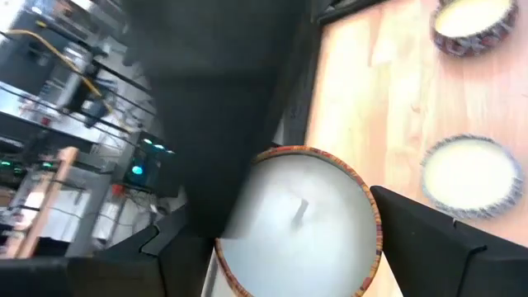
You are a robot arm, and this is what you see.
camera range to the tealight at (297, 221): 3.8 inches
